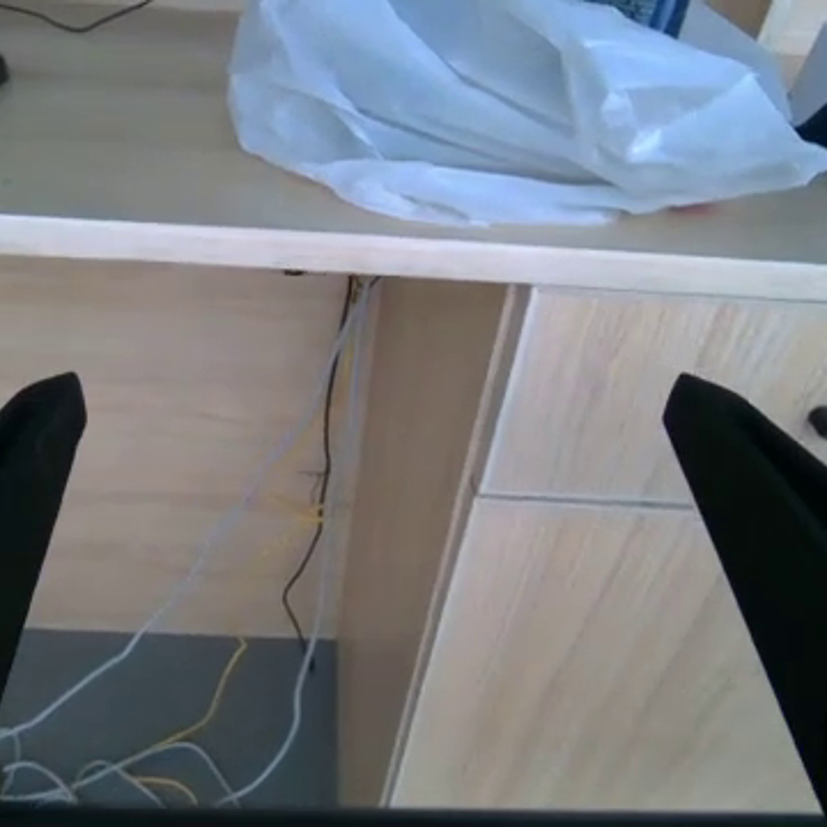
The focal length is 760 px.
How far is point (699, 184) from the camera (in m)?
0.306
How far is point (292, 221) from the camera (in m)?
0.326
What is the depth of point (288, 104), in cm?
35.8
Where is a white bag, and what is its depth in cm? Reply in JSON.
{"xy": [472, 111], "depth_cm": 31.4}
